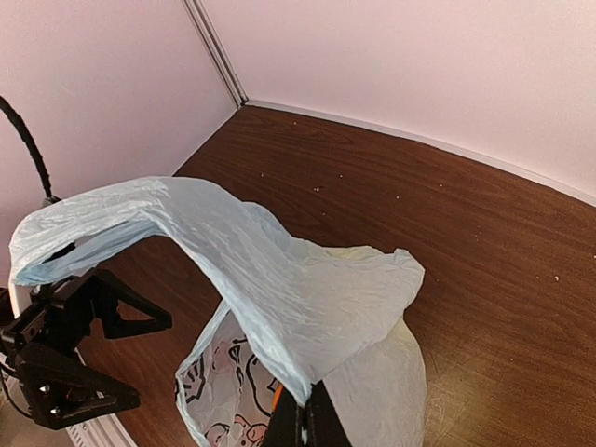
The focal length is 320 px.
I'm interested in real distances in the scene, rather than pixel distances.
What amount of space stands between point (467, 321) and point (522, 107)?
0.329 metres

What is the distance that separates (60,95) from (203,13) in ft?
1.266

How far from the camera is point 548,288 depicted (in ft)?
1.105

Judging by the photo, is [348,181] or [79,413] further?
[348,181]

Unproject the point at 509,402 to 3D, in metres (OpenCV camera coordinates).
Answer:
(0.247, 0.216, 0.277)

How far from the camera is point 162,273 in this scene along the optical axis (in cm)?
53.8

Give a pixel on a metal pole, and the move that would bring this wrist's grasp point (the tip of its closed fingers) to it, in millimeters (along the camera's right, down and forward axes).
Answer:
(219, 51), offset (-215, -490, 619)

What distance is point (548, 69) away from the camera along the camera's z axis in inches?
12.10

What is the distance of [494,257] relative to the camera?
1.276 feet

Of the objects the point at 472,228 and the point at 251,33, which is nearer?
the point at 472,228

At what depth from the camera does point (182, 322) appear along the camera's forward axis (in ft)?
1.534

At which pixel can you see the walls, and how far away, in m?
(420, 65), 0.448 m

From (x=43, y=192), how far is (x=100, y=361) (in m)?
0.356

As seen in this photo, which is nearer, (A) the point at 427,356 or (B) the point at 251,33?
(A) the point at 427,356

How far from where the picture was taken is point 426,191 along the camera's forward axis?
48.4cm

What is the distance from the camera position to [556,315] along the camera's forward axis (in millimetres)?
313

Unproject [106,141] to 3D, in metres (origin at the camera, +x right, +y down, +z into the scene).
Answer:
(-0.426, -0.175, 0.581)

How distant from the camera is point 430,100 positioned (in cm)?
49.0

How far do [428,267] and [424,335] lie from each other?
0.097m
